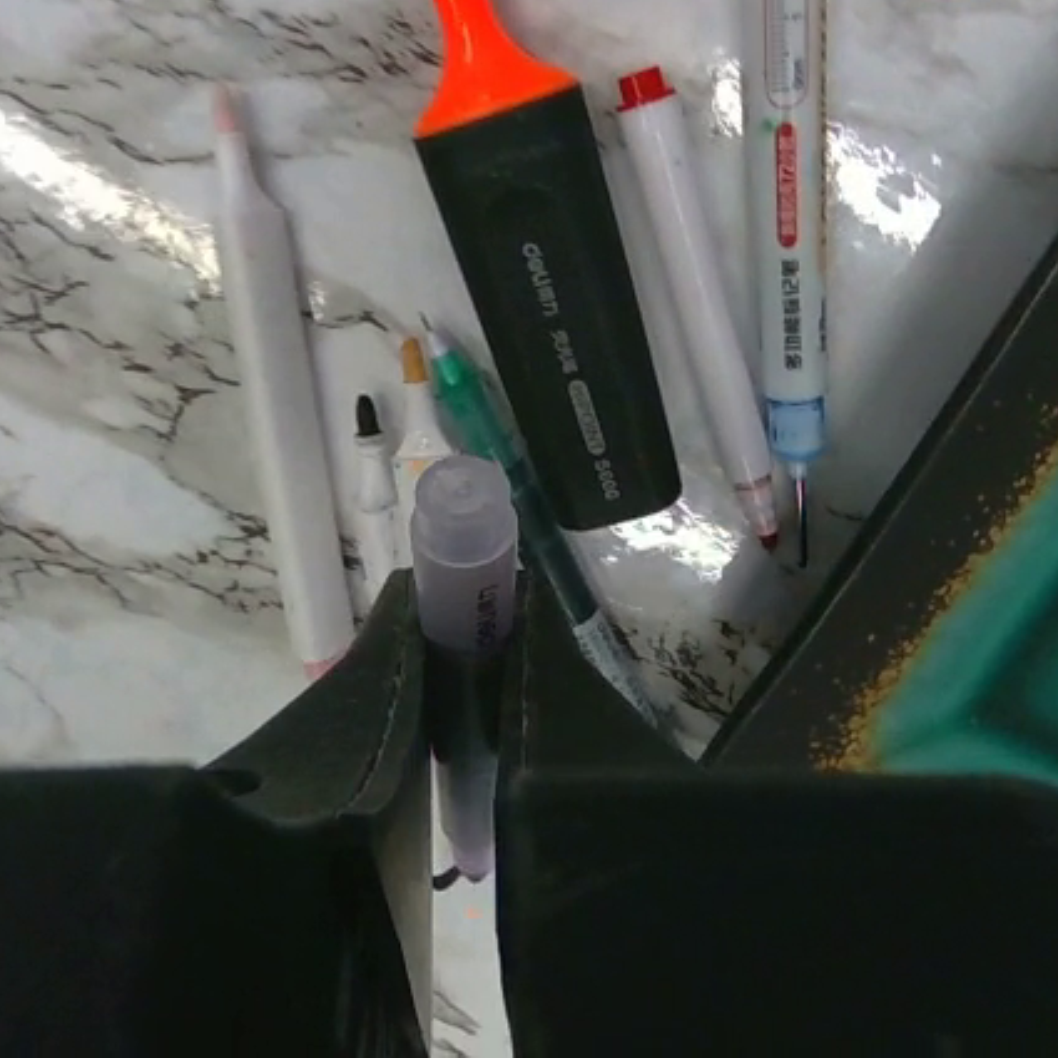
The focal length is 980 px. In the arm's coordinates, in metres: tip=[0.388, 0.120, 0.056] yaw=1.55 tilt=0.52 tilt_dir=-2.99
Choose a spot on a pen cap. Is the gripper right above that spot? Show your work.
Pen cap: at (466, 521)
Spot straight below the gripper: (502, 510)
Error right in the picture ~ 0.004 m
Error up in the picture ~ 0.028 m
Picture right, in the arm's axes = (cos(yaw), sin(yaw)) = (cos(1.55), sin(1.55)) = (0.021, 1.000)
Picture up, in the arm's axes = (-sin(yaw), cos(yaw)) = (-1.000, 0.021)
Move = error right * picture right + error up * picture up = 0.004 * (0.021, 1.000) + 0.028 * (-1.000, 0.021) = (-0.028, 0.005) m
Target = tip + move = (0.388, 0.120) + (-0.028, 0.005) = (0.360, 0.125) m
Distance to move = sqrt((-0.028)**2 + 0.005**2) = 0.028 m
Lined up (within 0.02 m)? 0.028 >= 0.02, so no
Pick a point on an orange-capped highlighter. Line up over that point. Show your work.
Orange-capped highlighter: at (504, 138)
Spot straight below the gripper: (502, 510)
Error right in the picture ~ 0.003 m
Error up in the picture ~ 0.065 m
Picture right, in the arm's axes = (cos(yaw), sin(yaw)) = (cos(1.55), sin(1.55)) = (0.021, 1.000)
Picture up, in the arm's axes = (-sin(yaw), cos(yaw)) = (-1.000, 0.021)
Move = error right * picture right + error up * picture up = 0.003 * (0.021, 1.000) + 0.065 * (-1.000, 0.021) = (-0.065, 0.004) m
Target = tip + move = (0.388, 0.120) + (-0.065, 0.004) = (0.323, 0.124) m
Distance to move = sqrt((-0.065)**2 + 0.004**2) = 0.065 m
Lined up before moving (within 0.02 m)? 0.065 >= 0.02, so no
